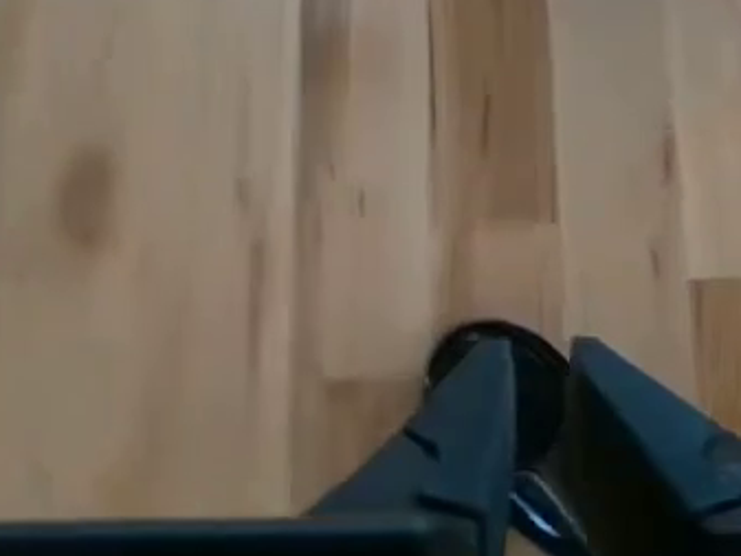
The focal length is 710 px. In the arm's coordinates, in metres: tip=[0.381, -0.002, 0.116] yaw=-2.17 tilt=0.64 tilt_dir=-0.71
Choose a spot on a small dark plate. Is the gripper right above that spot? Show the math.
Small dark plate: pixel (537, 398)
Spot straight below the gripper: (480, 408)
Error right in the image ≈ 0.018 m
Error up in the image ≈ 0.002 m
Image right, in the arm's axes = (cos(yaw), sin(yaw)) = (cos(-2.17), sin(-2.17)) = (-0.564, -0.826)
Image up, in the arm's axes = (-sin(yaw), cos(yaw)) = (0.826, -0.564)
Move = error right * image right + error up * image up = 0.018 * (-0.564, -0.826) + 0.002 * (0.826, -0.564) = (-0.008, -0.016) m
Goal = tip + move = (0.381, -0.002) + (-0.008, -0.016) = (0.373, -0.018) m
Distance to move = sqrt((-0.008)^2 + (-0.016)^2) = 0.018 m
Lined up (within 0.02 m)? 0.018 < 0.02, so yes
